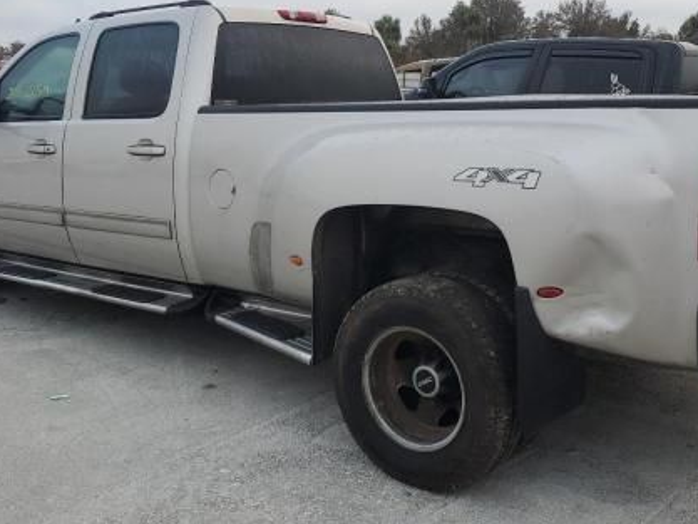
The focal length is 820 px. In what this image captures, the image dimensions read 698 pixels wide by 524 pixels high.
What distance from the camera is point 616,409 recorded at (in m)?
3.98

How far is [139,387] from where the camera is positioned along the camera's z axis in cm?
438

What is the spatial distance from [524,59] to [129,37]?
3470 millimetres

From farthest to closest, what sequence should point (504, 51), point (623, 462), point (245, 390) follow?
1. point (504, 51)
2. point (245, 390)
3. point (623, 462)

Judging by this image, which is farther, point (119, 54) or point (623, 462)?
point (119, 54)

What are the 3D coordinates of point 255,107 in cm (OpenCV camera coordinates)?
(-43, -71, 378)

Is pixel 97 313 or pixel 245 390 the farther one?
pixel 97 313

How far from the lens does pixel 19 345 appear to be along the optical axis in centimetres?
507

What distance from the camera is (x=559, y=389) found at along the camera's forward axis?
2974 millimetres

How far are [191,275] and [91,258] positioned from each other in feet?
3.03

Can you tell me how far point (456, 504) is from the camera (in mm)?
3139

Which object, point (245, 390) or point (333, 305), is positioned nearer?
point (333, 305)

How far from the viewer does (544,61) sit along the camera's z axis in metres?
6.61

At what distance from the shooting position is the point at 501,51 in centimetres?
694

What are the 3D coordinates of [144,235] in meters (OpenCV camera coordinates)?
(-1.07, -0.14, 4.39)

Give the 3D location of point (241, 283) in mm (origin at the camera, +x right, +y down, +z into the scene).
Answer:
(-521, 105, 4055)

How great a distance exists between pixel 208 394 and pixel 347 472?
1.13 metres

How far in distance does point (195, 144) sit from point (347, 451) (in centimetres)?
163

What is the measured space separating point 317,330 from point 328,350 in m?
0.12

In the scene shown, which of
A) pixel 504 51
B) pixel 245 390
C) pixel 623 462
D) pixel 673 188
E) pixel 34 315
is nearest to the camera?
pixel 673 188

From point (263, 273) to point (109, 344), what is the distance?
1.66m

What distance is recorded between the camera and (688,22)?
6229 centimetres

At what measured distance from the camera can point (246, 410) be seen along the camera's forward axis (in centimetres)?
406
